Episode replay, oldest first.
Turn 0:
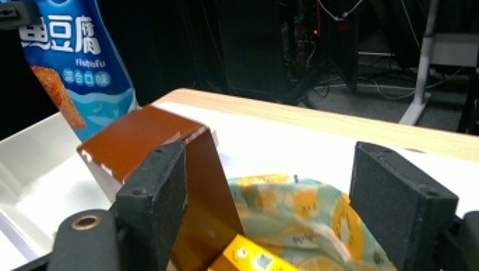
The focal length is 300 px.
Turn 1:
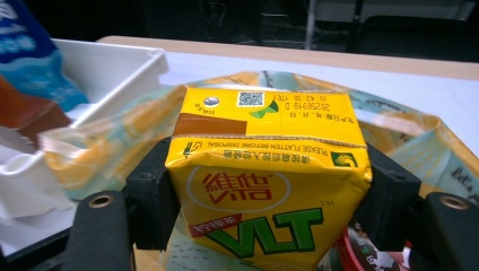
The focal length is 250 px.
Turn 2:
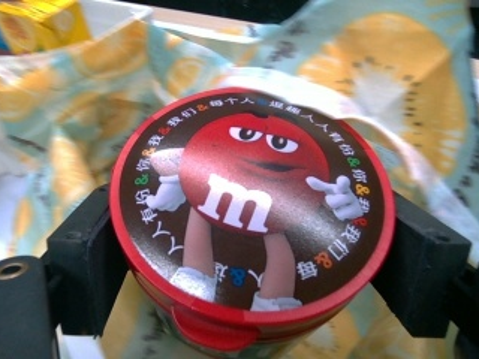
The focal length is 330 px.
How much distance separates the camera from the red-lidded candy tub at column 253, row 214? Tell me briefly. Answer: Estimated at 0.2 feet.
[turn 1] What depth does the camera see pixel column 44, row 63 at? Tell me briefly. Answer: The camera is 1.0 feet from pixel column 44, row 63.
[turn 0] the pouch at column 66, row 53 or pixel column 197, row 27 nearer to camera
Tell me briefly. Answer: Pretty sure it's the pouch at column 66, row 53.
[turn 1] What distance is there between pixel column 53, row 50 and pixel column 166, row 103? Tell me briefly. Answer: About 0.8 feet, straight-line.
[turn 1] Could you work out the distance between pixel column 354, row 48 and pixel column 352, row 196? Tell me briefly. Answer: Looks like 3.3 feet.
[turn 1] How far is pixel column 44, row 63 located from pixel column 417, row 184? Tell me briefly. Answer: approx 1.3 feet
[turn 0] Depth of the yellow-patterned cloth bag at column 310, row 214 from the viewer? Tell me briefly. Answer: 0.7 feet, roughly.
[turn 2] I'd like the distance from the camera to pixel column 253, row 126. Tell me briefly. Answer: The depth is 0.3 feet.
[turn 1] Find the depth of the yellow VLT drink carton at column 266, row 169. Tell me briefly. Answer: Somewhere near 0.2 feet.
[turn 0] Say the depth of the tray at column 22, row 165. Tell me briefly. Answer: Around 1.5 feet.
